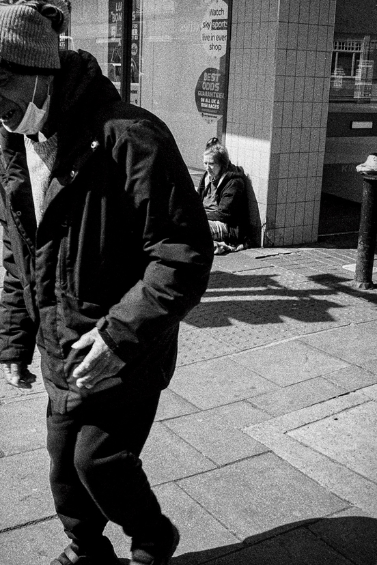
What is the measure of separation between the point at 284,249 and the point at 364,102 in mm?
2003

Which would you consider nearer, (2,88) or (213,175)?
(2,88)

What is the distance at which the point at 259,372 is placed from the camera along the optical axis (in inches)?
184

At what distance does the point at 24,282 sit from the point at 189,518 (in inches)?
50.7

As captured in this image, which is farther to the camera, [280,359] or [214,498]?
[280,359]

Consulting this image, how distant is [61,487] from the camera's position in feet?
8.23

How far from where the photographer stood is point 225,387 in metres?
4.44

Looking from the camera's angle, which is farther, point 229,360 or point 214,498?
point 229,360

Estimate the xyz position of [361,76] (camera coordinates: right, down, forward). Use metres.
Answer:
(1.83, -2.19, 8.22)

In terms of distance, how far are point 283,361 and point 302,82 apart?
11.2 ft

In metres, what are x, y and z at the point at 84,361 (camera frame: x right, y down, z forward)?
(-0.30, 0.22, 2.17)

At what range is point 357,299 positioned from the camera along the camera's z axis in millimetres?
6141

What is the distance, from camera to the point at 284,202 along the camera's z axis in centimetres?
748

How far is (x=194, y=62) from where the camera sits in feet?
28.2

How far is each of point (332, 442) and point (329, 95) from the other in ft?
16.0

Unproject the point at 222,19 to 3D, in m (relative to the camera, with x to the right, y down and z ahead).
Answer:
(0.35, -2.71, 7.90)

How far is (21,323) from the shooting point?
2615mm

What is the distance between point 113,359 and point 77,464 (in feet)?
1.38

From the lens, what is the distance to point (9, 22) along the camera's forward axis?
210 cm

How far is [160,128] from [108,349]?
0.64 metres

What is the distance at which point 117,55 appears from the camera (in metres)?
10.1

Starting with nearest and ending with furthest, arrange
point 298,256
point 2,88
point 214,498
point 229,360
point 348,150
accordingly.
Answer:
point 2,88, point 214,498, point 229,360, point 298,256, point 348,150

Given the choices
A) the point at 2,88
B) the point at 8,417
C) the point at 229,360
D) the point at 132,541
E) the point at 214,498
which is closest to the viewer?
the point at 2,88
